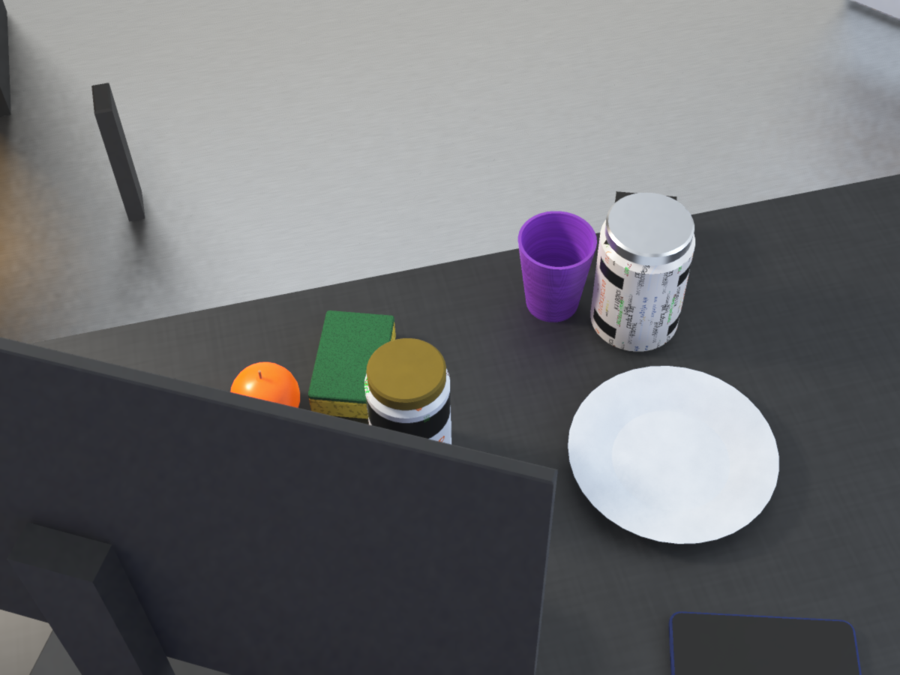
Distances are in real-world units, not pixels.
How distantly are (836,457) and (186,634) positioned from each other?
1.925ft

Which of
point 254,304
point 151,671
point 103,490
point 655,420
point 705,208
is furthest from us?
point 705,208

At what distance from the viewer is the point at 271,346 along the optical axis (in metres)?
1.156

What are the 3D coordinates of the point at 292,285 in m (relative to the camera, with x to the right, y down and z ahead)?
(-0.300, -0.099, 2.315)

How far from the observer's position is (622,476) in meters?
1.059

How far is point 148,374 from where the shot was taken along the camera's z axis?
0.564 meters

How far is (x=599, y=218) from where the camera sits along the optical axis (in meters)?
2.410

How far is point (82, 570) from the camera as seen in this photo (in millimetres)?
705

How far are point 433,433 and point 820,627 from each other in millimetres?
344

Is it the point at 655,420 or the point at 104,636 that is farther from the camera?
the point at 655,420

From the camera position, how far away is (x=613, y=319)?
3.657 feet

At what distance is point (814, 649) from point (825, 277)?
397mm

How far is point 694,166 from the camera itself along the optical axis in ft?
8.184

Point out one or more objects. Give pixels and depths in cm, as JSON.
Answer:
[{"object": "jar", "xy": [409, 390], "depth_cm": 96.1}, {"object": "plate", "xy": [673, 454], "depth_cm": 107.1}]

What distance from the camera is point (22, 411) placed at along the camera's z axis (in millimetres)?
616

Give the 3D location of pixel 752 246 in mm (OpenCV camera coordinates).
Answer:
(304, -92, 1225)

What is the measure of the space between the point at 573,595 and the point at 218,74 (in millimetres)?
1967

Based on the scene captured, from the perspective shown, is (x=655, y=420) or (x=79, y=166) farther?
(x=79, y=166)
